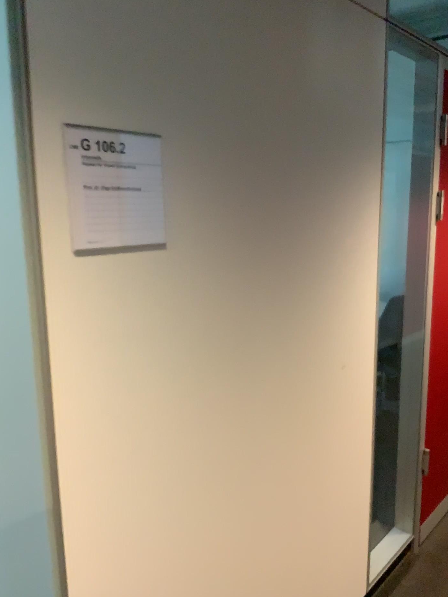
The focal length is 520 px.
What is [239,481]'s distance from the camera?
1.34 metres

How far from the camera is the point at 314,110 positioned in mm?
1415

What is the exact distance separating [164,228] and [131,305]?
0.57 ft

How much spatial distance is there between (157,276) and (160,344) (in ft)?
0.47

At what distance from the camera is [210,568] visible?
1286 mm

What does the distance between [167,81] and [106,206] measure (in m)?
0.29

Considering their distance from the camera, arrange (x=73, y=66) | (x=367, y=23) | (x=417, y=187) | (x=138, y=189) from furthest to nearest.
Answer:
(x=417, y=187)
(x=367, y=23)
(x=138, y=189)
(x=73, y=66)

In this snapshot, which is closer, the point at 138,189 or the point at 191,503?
the point at 138,189

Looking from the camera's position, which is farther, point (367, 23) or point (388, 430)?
point (388, 430)

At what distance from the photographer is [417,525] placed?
2.47m

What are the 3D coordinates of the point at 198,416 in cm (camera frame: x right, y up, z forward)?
(-6, -27, 120)

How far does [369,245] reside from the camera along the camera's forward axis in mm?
1759

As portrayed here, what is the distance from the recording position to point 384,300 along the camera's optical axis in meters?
2.18

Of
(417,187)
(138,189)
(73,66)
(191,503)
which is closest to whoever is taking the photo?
(73,66)

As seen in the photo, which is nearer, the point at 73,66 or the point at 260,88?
the point at 73,66

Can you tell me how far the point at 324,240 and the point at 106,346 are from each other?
792 millimetres

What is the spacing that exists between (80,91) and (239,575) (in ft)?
4.01

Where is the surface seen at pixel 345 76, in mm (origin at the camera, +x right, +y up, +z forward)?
(357, 652, 1525)

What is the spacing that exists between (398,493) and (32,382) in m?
2.06

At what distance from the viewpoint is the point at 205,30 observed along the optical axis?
1.09 meters

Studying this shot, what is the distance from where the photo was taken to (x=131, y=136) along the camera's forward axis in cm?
97

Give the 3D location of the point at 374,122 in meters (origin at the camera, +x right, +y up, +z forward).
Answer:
(0.49, 0.57, 1.70)

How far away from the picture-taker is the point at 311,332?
5.01 ft
